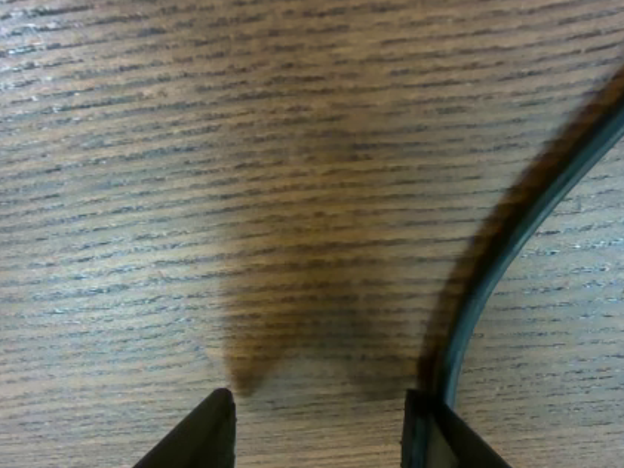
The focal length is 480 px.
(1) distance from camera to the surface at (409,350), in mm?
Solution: about 92 millimeters
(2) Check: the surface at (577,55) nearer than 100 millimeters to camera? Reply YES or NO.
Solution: YES
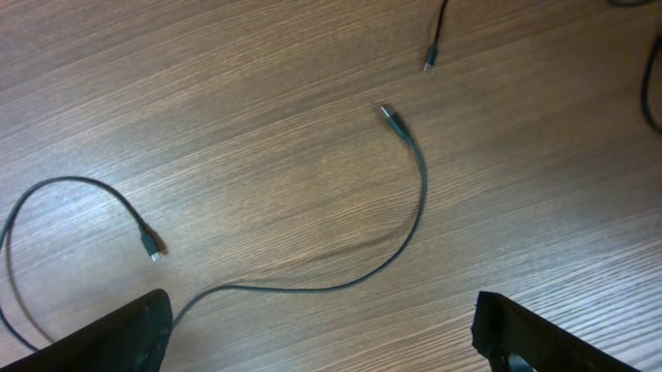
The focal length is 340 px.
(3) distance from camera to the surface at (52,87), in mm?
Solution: about 352 millimeters
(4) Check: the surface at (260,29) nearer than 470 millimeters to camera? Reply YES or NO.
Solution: YES
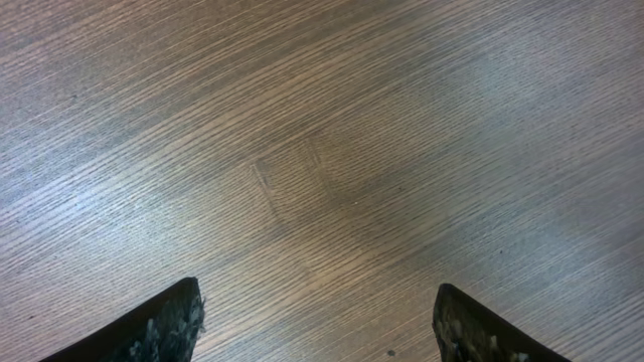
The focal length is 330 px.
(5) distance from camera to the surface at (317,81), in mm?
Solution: about 203 millimeters
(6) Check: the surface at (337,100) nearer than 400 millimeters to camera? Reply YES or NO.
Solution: YES
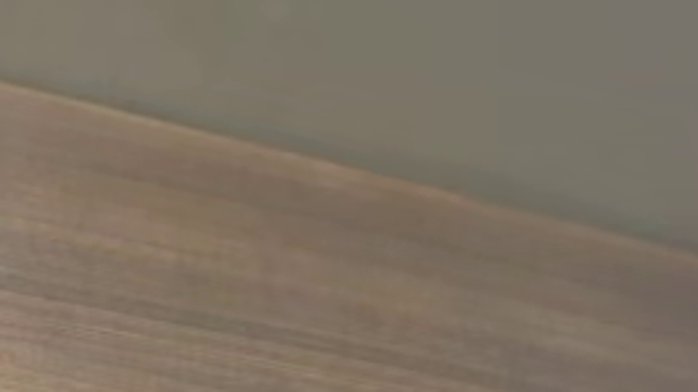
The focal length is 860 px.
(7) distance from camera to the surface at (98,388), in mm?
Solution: about 349 millimeters
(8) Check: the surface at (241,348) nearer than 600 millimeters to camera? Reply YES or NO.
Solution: YES
